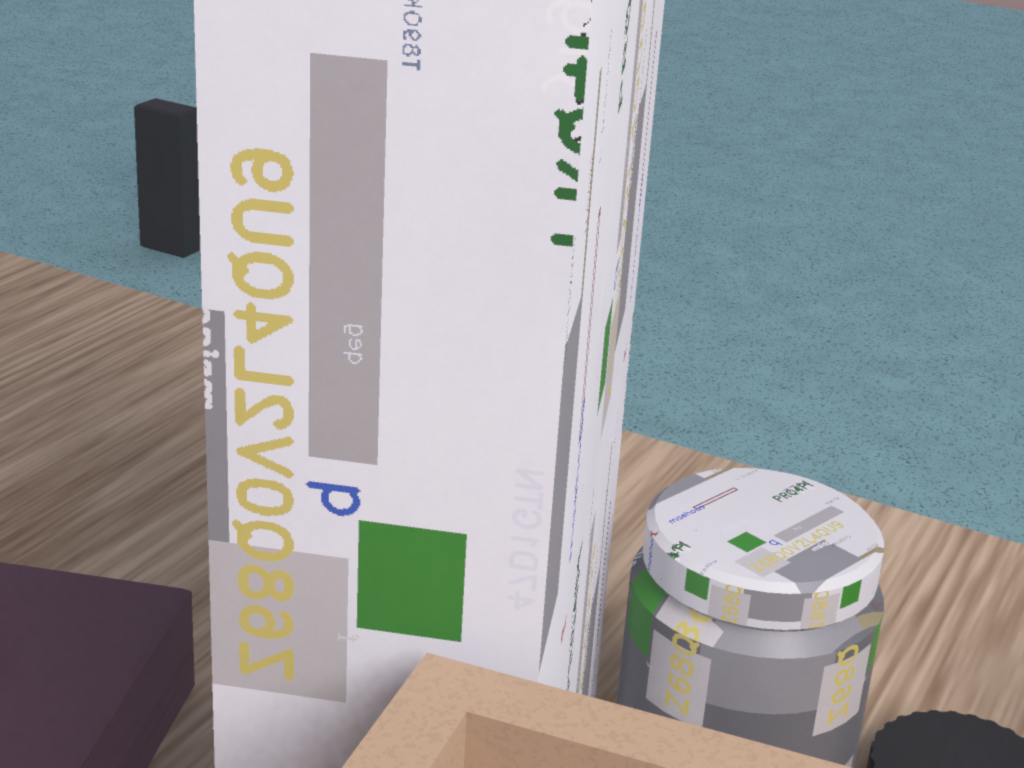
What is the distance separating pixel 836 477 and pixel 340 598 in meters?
1.730

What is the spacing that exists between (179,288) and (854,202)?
1211 mm

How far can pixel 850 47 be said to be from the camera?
3878mm

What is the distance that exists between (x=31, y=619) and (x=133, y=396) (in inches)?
9.07

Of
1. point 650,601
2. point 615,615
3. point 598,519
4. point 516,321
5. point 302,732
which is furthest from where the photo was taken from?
point 615,615

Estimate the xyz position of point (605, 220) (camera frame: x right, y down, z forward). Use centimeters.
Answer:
(1.7, -2.9, 28.7)

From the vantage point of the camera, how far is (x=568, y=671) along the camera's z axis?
340 mm

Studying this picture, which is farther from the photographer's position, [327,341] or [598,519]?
[598,519]

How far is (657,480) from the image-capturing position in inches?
26.01

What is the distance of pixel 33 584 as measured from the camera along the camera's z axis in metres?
0.497

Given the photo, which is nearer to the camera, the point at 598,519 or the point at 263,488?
the point at 263,488

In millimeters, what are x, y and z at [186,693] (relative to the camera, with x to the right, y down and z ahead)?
(-102, 97, 510)

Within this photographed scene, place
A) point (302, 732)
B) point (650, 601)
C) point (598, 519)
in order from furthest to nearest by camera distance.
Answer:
point (650, 601) > point (598, 519) > point (302, 732)

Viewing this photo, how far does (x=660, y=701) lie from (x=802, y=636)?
0.044m

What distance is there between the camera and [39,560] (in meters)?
0.581

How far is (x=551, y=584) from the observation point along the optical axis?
0.864 feet

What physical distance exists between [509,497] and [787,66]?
11.705 feet

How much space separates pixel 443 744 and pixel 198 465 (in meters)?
0.431

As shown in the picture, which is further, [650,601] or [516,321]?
[650,601]

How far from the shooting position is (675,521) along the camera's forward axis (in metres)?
0.437

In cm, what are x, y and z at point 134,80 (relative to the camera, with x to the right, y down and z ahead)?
(-76.1, -61.2, 327.4)

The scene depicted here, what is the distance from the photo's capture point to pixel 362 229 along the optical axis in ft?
0.757

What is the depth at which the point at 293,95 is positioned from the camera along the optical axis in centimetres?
22.4
